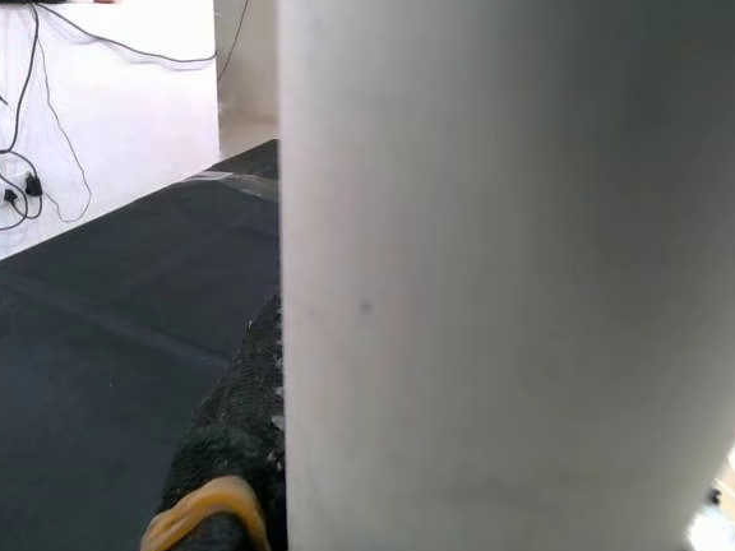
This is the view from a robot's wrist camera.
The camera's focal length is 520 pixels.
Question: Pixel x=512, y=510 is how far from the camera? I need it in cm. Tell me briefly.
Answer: 6.4 cm or so.

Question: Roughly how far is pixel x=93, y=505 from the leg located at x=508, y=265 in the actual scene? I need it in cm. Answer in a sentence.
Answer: The distance is about 32.2 cm.

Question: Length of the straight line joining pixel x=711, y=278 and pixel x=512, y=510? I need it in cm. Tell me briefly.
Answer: About 3.6 cm apart.

